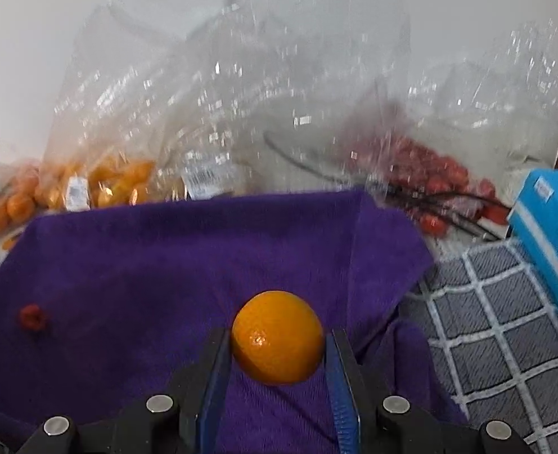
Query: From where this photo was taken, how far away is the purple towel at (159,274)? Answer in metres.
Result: About 0.261 m.
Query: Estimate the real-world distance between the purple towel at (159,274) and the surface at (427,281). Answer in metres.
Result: roughly 0.202 m
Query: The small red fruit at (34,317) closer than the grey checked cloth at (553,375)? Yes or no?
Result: No
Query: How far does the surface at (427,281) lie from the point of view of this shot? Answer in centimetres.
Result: It's roughly 22.7 cm from the lens.
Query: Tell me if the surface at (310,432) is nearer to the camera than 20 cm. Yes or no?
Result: Yes
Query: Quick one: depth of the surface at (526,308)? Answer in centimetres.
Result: Estimated at 18.6 cm.
